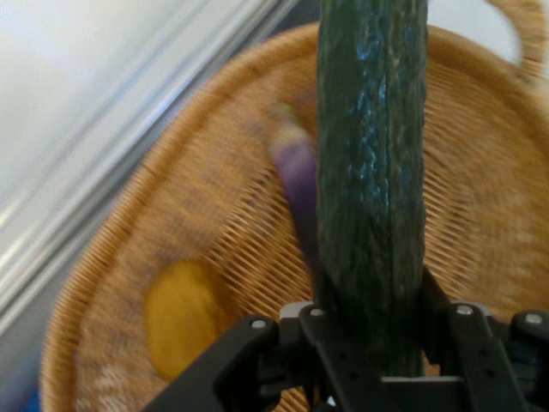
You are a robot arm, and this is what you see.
How much greater is the camera distance to the eggplant at (296, 176) than to the cucumber at (371, 163), in centimeters? approx. 21.1 cm
Which is nearer to the camera, would you say: the spot at pixel (87, 166) or the fruit at (183, 316)? the fruit at (183, 316)
Compute the depth of the basket at (497, 206) in camera coordinates. (Unit: centimeters) approx. 35.1 cm
How far does the spot at pixel (253, 250) lie from the point of view of this shot, in centimeters? approx. 37.8 cm
Report the point-to-point distance between the fruit at (183, 316) and the basket at (497, 206). (Unit: centimeters) approx. 22.1 cm
Does the spot at pixel (389, 74) appear deeper in the image than the spot at pixel (3, 395)? Write 1 for yes and 0 for no. 0
